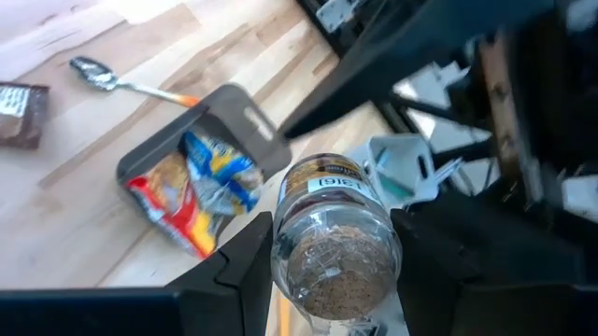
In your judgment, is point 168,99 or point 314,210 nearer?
point 314,210

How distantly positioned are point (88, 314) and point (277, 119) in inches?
20.05

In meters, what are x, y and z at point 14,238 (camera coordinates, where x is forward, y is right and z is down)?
(0.301, -0.289, 0.068)

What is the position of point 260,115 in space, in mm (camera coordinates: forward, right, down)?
(421, -58, -77)

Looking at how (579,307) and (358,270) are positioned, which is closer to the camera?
(579,307)

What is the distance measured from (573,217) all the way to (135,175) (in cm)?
32.7

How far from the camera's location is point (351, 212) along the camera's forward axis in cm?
8.7

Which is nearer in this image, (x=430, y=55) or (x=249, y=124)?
(x=430, y=55)

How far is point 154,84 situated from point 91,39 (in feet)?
0.286

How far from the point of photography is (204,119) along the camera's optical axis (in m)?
0.443

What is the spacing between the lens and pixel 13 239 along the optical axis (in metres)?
0.300

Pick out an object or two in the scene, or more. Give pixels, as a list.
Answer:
- clear jar (332, 244)

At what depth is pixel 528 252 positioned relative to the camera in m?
0.108

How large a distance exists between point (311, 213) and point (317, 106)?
3.1 cm

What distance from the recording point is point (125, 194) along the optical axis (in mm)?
367

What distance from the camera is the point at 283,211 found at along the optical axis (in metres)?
0.098

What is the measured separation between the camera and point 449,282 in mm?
64

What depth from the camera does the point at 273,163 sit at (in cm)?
45.2
